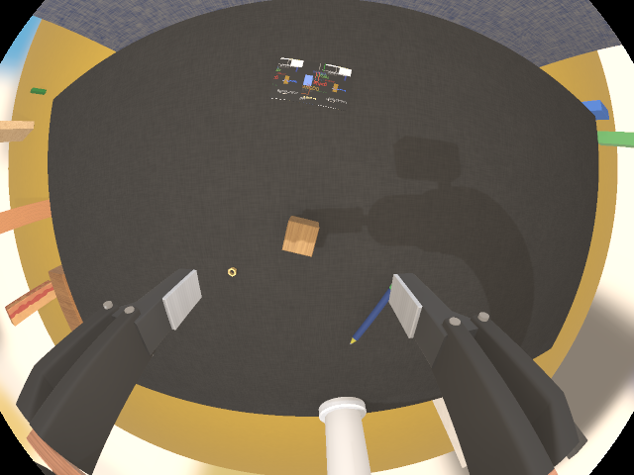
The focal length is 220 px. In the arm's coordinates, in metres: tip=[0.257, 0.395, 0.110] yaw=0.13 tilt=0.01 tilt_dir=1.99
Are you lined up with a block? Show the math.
Block: pixel (300, 236)
Going straight down, the gripper lands at: (301, 235)
Offset right in the image: about -0.001 m
Offset up in the image: about -0.001 m
Image right, in the arm's axes = (cos(yaw), sin(yaw)) = (cos(0.13), sin(0.13)) = (0.992, 0.130)
Image up, in the arm's axes = (-sin(yaw), cos(yaw)) = (-0.130, 0.992)
Move = offset right * image right + offset up * image up = -0.001 * (0.992, 0.130) + (-0.001) * (-0.130, 0.992) = (-0.001, -0.001) m
Goal = tip + move = (0.257, 0.395) + (-0.001, -0.001) = (0.256, 0.394) m
Distance to move = sqrt((-0.001)^2 + (-0.001)^2) = 0.001 m
Lined up (within 0.02 m)? 0.001 < 0.02, so yes
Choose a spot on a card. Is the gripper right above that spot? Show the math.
Card: pixel (312, 83)
Going straight down, the gripper lands at: (301, 235)
Offset right in the image: about 0.007 m
Offset up in the image: about 0.163 m
Image right, in the arm's axes = (cos(yaw), sin(yaw)) = (cos(0.13), sin(0.13)) = (0.992, 0.130)
Image up, in the arm's axes = (-sin(yaw), cos(yaw)) = (-0.130, 0.992)
Move = offset right * image right + offset up * image up = 0.007 * (0.992, 0.130) + 0.163 * (-0.130, 0.992) = (-0.014, 0.163) m
Goal = tip + move = (0.257, 0.395) + (-0.014, 0.163) = (0.243, 0.558) m
Distance to move = sqrt((-0.014)^2 + 0.163^2) = 0.164 m
Lined up (within 0.02 m)? 0.164 >= 0.02, so no
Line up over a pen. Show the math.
Pen: pixel (371, 316)
Going straight down, the gripper lands at: (301, 235)
Offset right in the image: about 0.088 m
Offset up in the image: about -0.113 m
Image right, in the arm's axes = (cos(yaw), sin(yaw)) = (cos(0.13), sin(0.13)) = (0.992, 0.130)
Image up, in the arm's axes = (-sin(yaw), cos(yaw)) = (-0.130, 0.992)
Move = offset right * image right + offset up * image up = 0.088 * (0.992, 0.130) + (-0.113) * (-0.130, 0.992) = (0.102, -0.101) m
Goal = tip + move = (0.257, 0.395) + (0.102, -0.101) = (0.359, 0.294) m
Distance to move = sqrt(0.102^2 + (-0.101)^2) = 0.144 m
Already lined up (within 0.02 m)? 0.144 >= 0.02, so no
